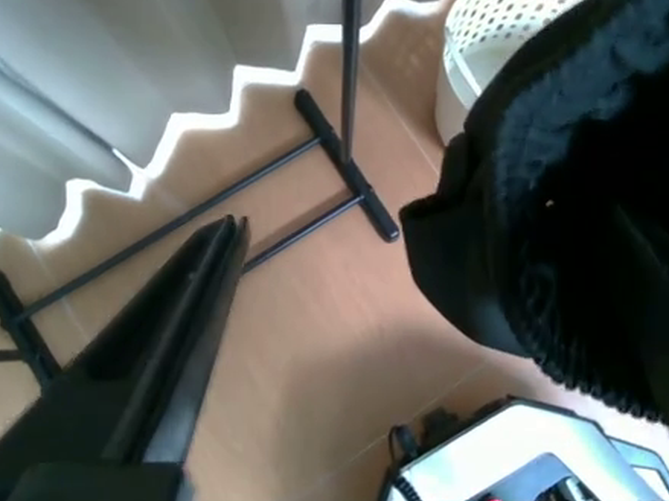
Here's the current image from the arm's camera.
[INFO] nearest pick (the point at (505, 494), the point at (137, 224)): point at (505, 494)
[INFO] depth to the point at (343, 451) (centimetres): 105.6
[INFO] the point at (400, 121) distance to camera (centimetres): 118.0
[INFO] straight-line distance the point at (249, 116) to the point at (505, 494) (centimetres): 94.9
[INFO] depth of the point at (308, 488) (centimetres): 104.2
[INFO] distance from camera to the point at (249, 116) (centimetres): 118.5
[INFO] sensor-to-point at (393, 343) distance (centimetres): 109.2
